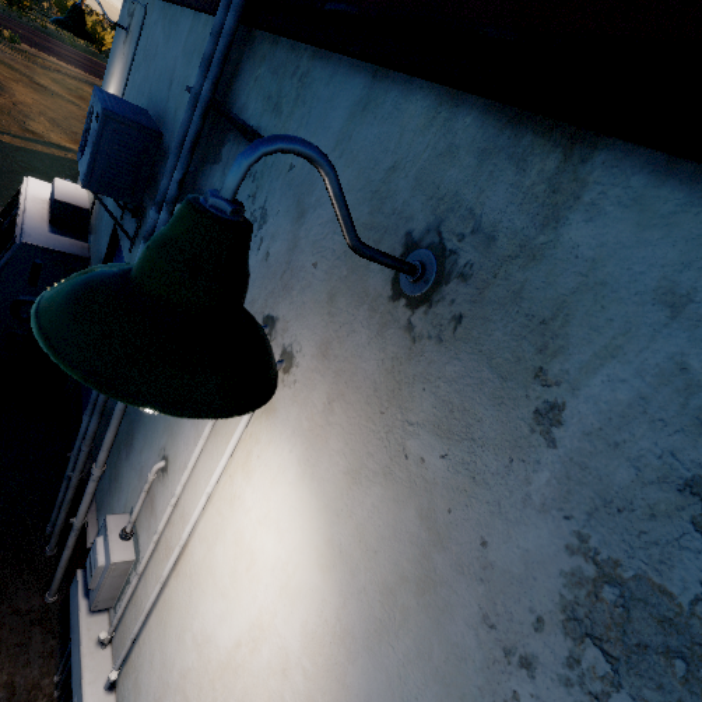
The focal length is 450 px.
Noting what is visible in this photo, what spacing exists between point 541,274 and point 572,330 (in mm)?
126

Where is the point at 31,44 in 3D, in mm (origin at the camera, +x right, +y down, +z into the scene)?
(-16455, -15804, 22734)

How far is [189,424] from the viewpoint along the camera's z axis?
2024 millimetres

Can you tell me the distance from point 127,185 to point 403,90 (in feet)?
8.38

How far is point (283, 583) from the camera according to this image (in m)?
1.31

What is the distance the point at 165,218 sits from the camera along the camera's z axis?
8.02 feet

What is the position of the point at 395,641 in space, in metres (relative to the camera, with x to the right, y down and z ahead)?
(0.09, 0.63, 0.97)

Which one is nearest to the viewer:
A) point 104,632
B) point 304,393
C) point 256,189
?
point 304,393

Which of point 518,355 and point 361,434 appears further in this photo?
point 361,434

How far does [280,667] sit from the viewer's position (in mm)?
1257

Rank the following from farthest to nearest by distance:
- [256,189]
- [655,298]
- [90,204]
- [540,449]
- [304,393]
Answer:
[90,204], [256,189], [304,393], [540,449], [655,298]

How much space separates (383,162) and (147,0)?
4915 millimetres

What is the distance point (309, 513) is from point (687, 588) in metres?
0.87

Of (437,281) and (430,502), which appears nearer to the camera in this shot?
(430,502)

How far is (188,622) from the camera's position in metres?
1.73

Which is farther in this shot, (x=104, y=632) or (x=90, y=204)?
(x=90, y=204)

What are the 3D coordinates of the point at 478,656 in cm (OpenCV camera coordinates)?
(23, 56, 82)

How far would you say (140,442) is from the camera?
2.53 metres

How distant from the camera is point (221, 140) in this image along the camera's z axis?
226 centimetres

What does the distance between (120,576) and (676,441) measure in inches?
102

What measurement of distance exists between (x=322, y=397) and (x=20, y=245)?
455 cm

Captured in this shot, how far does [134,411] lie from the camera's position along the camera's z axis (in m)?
2.70

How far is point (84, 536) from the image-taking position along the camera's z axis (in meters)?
3.20
